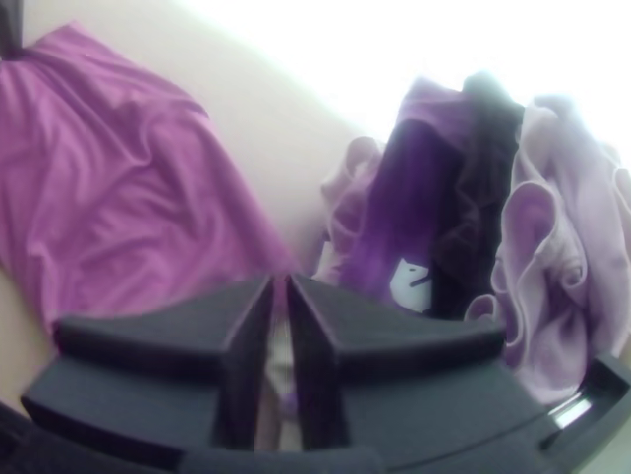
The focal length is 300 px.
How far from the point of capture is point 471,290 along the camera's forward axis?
0.394 feet

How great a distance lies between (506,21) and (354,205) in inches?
15.06

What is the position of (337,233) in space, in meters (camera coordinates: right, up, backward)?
(0.015, 0.002, -0.203)

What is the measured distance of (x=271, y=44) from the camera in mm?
347

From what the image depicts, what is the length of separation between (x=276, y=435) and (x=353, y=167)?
8.10 inches

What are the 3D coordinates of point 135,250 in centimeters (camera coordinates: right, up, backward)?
(-10.7, -1.1, -15.8)

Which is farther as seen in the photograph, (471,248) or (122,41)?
(122,41)

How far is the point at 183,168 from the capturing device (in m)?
0.180

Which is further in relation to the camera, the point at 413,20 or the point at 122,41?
the point at 413,20

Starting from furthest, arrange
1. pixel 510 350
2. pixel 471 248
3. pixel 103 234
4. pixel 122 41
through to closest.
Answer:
pixel 122 41 → pixel 103 234 → pixel 471 248 → pixel 510 350

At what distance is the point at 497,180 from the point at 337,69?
1.142ft

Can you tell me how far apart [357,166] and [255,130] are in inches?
4.64

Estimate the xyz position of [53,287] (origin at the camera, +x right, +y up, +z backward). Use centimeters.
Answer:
(-14.8, -3.5, -12.4)

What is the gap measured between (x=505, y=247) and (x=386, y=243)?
7.9 centimetres

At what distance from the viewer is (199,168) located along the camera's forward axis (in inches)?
7.37

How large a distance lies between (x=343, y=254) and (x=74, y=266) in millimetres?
171

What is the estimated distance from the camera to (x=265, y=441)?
6.97 inches

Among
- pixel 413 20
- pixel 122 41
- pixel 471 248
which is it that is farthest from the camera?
pixel 413 20

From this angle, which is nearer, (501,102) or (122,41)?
(501,102)

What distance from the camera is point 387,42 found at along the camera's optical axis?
38.0 centimetres

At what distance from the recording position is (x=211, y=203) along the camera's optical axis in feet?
0.622

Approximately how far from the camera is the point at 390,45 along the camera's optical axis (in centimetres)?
38.2

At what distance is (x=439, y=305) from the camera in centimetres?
13.7
